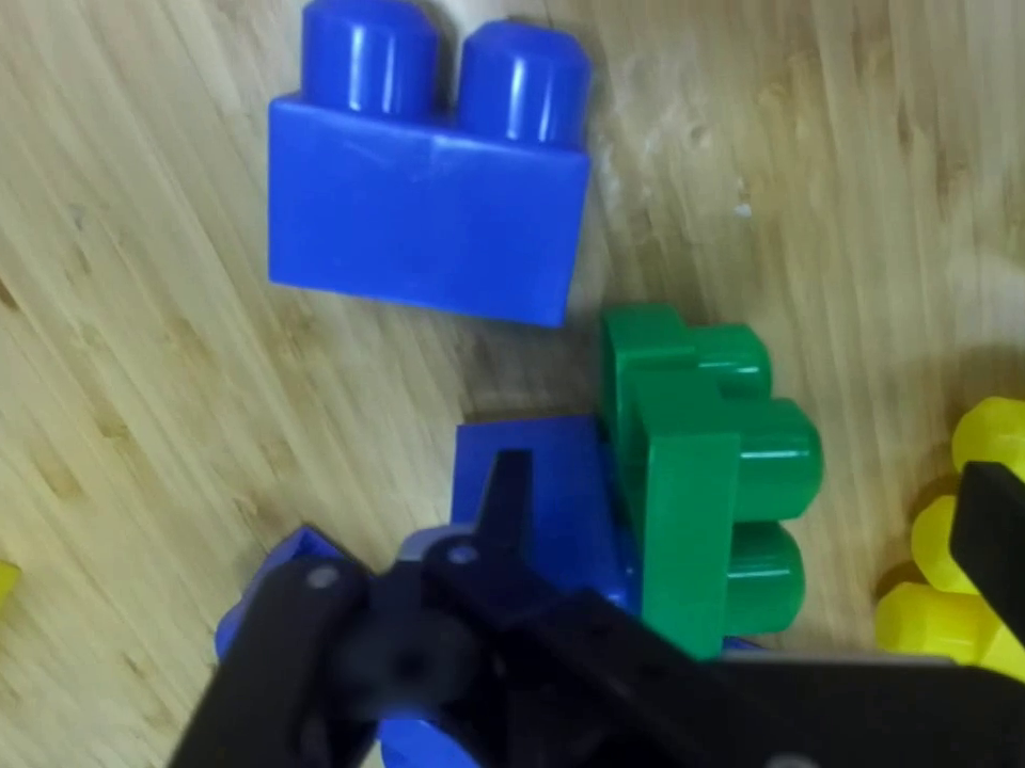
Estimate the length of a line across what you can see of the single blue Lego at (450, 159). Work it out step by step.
Real size ≈ 6.2 cm
Opposite edges: (269, 129), (588, 183)
Apparent size = √((588 − 269)² + (183 − 129)²) = 324 px
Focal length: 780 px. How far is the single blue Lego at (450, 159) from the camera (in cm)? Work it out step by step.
Distance = focal length × real size / apparent size = 780 × 6.2 / 324 = 14.9 cm
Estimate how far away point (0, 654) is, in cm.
25.8
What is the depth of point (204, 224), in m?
0.194
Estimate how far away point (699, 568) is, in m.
0.155
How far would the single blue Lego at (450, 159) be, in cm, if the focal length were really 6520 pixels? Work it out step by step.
Distance = focal length × real size / apparent size = 6520 × 6.2 / 324 = 124.8 cm
